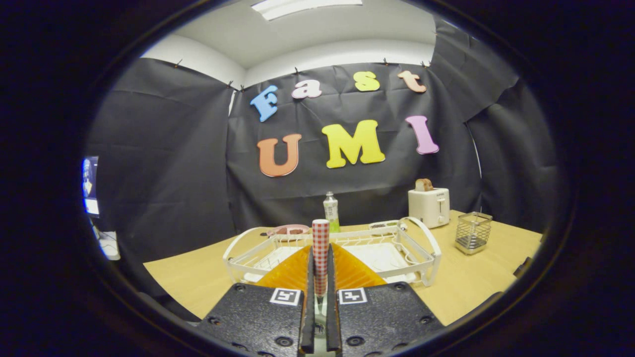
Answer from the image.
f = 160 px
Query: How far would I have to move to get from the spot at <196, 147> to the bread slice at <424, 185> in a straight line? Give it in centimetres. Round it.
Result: 130
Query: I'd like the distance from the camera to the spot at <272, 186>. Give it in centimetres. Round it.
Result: 98
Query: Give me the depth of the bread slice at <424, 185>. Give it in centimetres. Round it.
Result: 60
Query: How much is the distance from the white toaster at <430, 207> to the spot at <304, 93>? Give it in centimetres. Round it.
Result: 114
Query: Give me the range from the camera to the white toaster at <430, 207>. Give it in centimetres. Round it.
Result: 50
